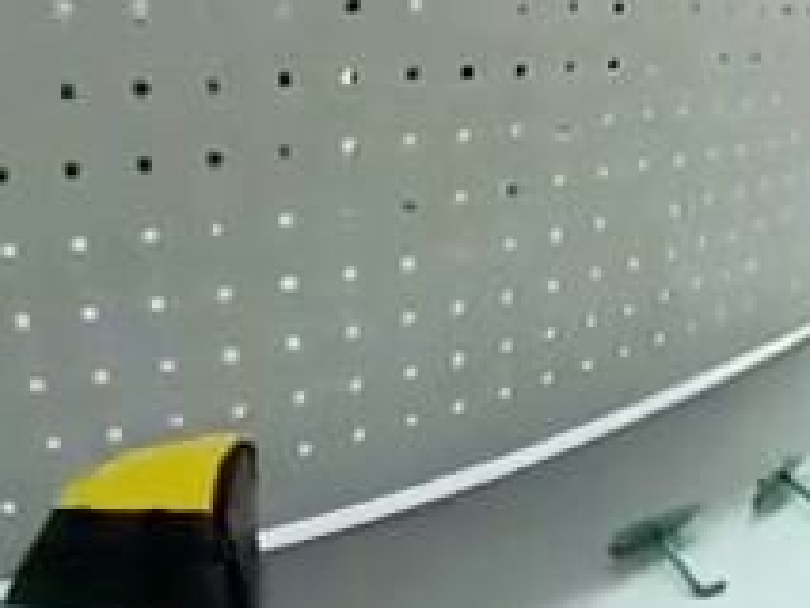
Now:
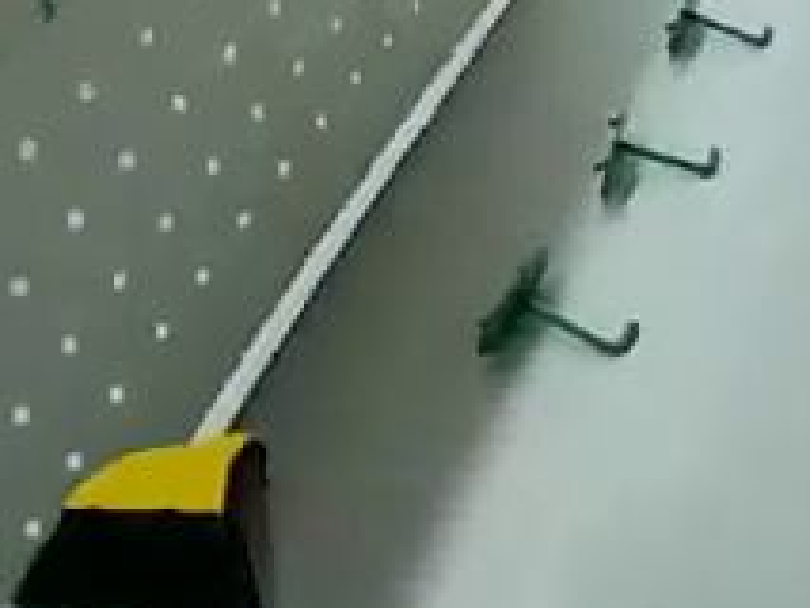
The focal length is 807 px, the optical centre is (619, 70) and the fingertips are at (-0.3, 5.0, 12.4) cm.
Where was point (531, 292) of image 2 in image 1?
[667, 533]
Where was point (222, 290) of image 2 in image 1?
[419, 436]
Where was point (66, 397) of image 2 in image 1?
[275, 426]
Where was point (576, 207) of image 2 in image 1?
[731, 500]
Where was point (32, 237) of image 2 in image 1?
[319, 323]
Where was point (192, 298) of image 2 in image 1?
[395, 427]
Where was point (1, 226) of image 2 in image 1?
[306, 304]
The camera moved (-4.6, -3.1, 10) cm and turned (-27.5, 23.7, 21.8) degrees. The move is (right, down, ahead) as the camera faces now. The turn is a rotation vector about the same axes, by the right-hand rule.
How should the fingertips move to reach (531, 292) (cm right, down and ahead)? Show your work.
In image 1: (667, 533)
Lens distortion: too large to triangulate
Depth by eye ≈ 27.1 cm
Right of the camera ≈ -3.1 cm
Down from the camera ≈ 7.7 cm
Offset = (right, down, depth) − fingertips = (-3.1, 7.7, 27.1) − (-0.3, 5.0, 12.4) = (-2.8, 2.7, 14.7) cm
Would the fingertips close on that exact spot? no
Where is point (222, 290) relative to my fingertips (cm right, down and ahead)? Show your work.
In image 1: (419, 436)
Lens distortion: too large to triangulate
Depth by eye ≈ 23.9 cm
Right of the camera ≈ -13.3 cm
Down from the camera ≈ 7.4 cm
Offset = (right, down, depth) − fingertips = (-13.3, 7.4, 23.9) − (-0.3, 5.0, 12.4) = (-13.0, 2.4, 11.5) cm
Would the fingertips close on that exact spot? no
